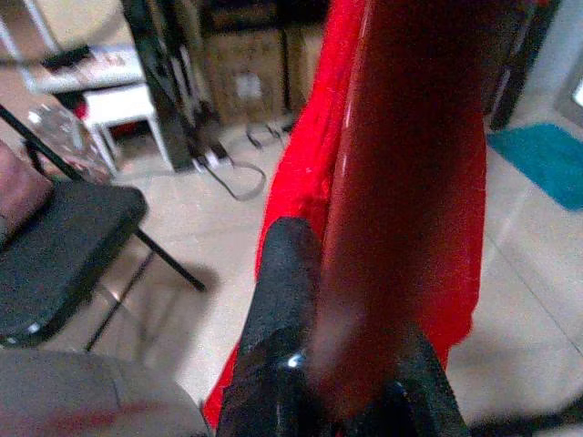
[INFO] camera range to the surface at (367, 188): 8 cm
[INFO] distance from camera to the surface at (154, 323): 93 cm
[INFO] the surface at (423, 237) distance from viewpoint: 8 cm
